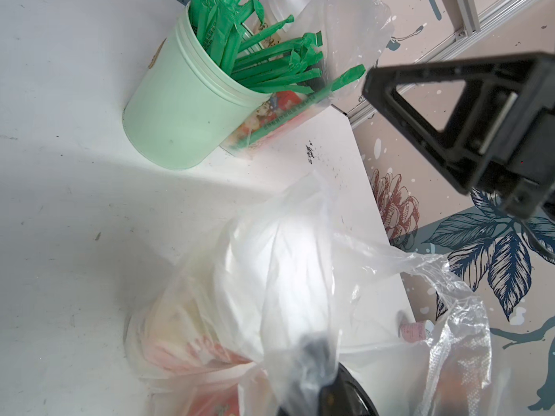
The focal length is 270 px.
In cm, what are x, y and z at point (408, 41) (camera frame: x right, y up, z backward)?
(36.9, 43.8, -68.9)

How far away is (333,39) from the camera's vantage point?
11.25 inches

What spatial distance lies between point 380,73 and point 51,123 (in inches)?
12.31

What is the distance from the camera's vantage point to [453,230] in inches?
25.69

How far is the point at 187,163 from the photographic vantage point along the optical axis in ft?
1.163

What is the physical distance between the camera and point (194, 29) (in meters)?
0.247

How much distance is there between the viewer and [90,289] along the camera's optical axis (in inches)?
10.29

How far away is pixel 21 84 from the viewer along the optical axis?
284 millimetres

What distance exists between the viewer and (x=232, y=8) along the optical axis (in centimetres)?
20.2

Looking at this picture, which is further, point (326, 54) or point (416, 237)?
point (416, 237)

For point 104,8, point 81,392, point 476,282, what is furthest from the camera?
point 476,282

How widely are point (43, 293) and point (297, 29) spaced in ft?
1.116

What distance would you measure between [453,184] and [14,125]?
36.0 cm

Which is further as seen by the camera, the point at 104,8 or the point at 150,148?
the point at 104,8

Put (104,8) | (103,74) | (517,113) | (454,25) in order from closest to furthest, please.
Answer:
1. (517,113)
2. (103,74)
3. (104,8)
4. (454,25)

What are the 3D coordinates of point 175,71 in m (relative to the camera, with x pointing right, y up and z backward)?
(-0.095, 0.121, -0.261)

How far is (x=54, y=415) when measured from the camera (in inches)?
8.76

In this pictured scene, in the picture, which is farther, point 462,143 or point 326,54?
point 326,54

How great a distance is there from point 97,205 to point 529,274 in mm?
779

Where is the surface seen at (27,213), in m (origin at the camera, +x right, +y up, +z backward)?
(-0.206, -0.003, -0.253)

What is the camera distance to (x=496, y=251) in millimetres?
576

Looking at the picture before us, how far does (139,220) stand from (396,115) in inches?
10.92
